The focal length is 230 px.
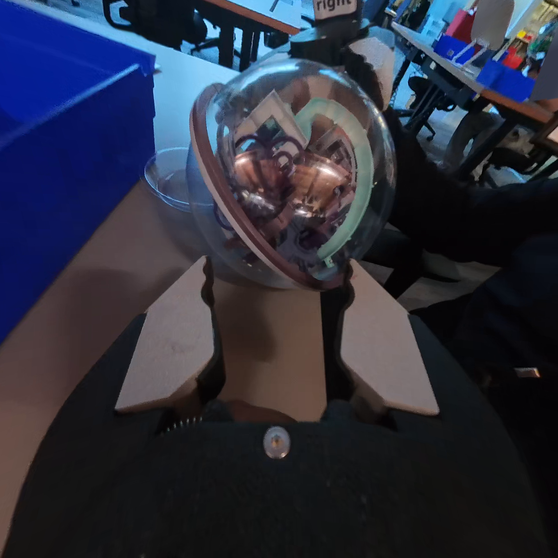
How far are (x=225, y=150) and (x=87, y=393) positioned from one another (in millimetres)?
111

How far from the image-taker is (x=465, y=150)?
2.436 metres

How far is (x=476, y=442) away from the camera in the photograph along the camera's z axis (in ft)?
0.175

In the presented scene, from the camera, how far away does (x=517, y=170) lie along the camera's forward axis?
7.112 feet

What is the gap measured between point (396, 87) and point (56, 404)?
4.029 m

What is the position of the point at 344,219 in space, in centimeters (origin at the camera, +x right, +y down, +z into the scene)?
(3.6, -3.3, 12.9)

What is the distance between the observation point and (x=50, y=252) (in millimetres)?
169

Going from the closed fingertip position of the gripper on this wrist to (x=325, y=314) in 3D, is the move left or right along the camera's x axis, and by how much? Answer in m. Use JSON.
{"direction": "right", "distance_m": 0.053}

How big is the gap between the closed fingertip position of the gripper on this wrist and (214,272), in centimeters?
9.5

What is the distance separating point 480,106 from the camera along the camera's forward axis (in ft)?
5.133

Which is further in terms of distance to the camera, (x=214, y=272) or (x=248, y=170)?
(x=214, y=272)

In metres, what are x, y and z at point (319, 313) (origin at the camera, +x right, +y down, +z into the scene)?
(0.040, 0.034, 0.229)

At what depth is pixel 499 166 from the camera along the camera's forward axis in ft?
6.977

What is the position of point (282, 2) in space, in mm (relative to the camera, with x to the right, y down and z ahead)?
(22, -1808, 1530)

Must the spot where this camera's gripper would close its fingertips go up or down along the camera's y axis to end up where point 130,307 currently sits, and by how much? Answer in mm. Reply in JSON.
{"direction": "down", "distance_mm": 38}

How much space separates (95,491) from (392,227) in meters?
0.682

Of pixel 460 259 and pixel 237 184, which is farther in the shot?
pixel 460 259

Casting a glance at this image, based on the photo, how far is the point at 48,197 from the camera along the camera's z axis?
0.152 metres

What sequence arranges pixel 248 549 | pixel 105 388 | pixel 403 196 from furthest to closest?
pixel 403 196 > pixel 105 388 > pixel 248 549

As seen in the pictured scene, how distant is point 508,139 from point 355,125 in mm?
2683

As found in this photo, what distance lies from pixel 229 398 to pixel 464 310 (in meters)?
0.310

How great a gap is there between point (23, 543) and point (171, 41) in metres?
2.324

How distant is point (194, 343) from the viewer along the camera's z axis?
0.076 meters

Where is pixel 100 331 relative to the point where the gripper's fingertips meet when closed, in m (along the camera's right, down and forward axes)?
(-0.130, 0.053, 0.019)

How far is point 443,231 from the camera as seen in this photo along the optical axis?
0.361 m

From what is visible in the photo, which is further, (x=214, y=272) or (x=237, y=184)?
(x=214, y=272)

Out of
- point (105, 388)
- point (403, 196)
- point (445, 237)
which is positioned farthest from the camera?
point (445, 237)
